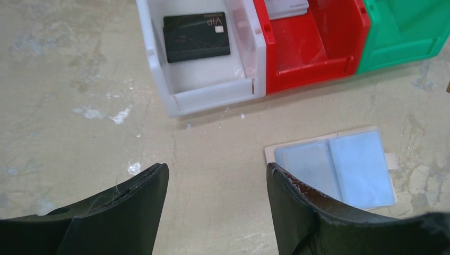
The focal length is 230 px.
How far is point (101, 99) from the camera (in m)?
0.290
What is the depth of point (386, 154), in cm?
30.5
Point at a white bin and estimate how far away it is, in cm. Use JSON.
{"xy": [212, 93], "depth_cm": 25.7}
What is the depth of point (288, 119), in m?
0.304
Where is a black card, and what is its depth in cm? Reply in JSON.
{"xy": [196, 36], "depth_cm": 30.5}
